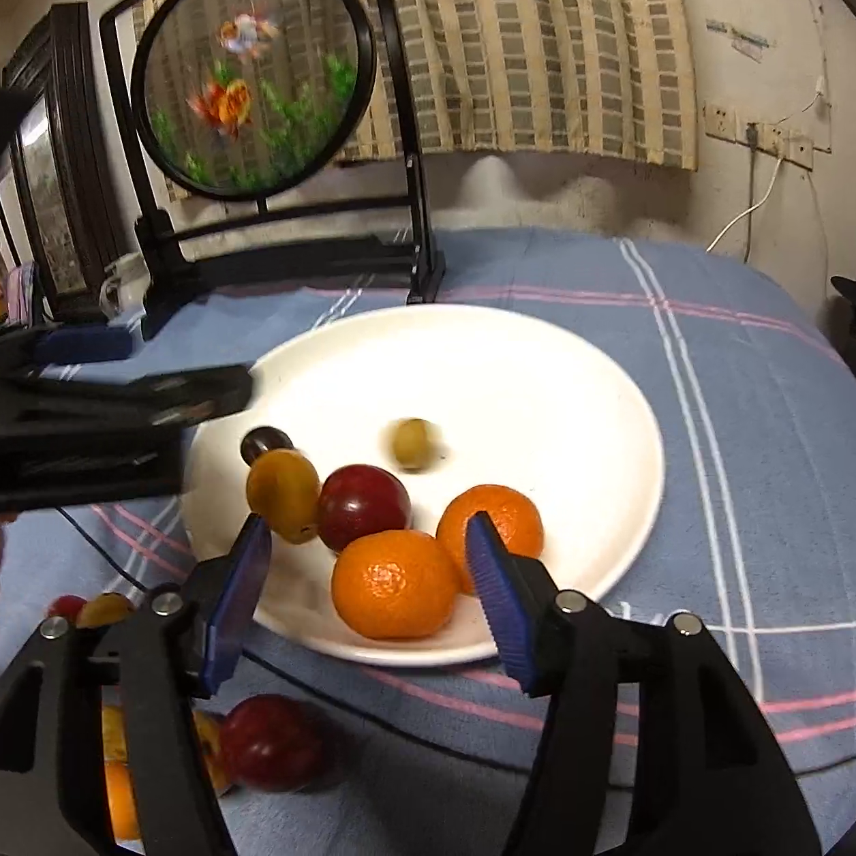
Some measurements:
When the small yellow fruit and the white plate are compared by distance to the camera, the closer is the small yellow fruit.
Seen from the camera, the yellow plum seen at <283, 493> lies at a depth of 19 centimetres.
The camera's distance to the orange comes out to 13 centimetres.
Of the red plum seen at <364, 506> and the black stand, the more remote from the camera is the black stand.
